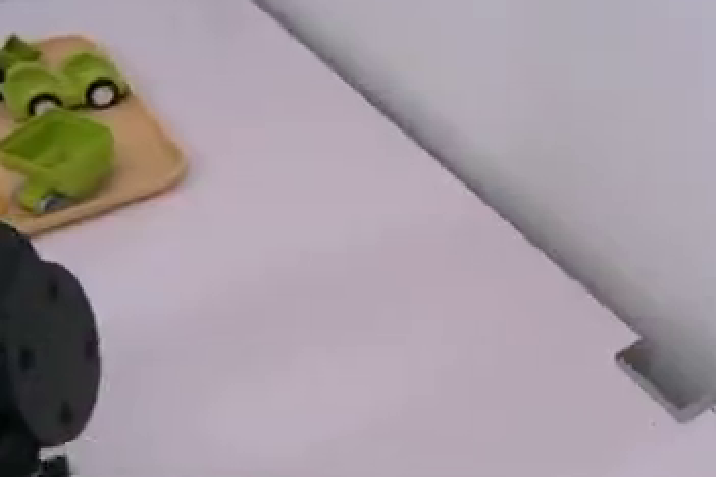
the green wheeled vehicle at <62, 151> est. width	2.7in
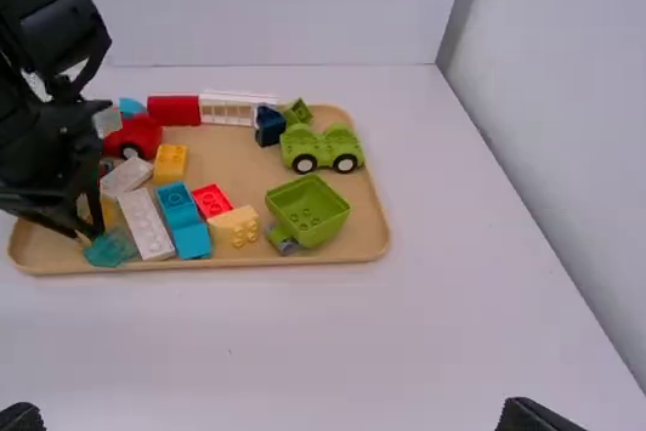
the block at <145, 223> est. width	1.2in
